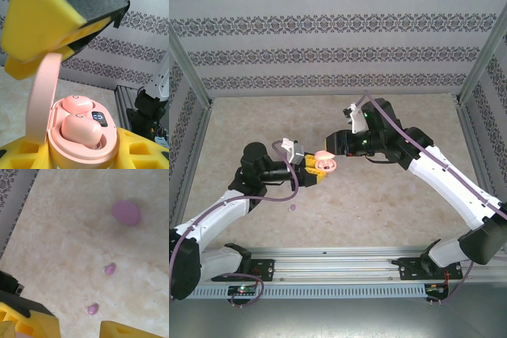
What's the remaining forward stroke to the rounded purple case @ (x=126, y=213), in inches?
Measured along the approach axis, the fingertips are short of the rounded purple case @ (x=126, y=213) by 12.3 in.
Do I correct left or right to get aligned with the rounded purple case @ (x=126, y=213)?
To center on the rounded purple case @ (x=126, y=213), the arm must translate right.
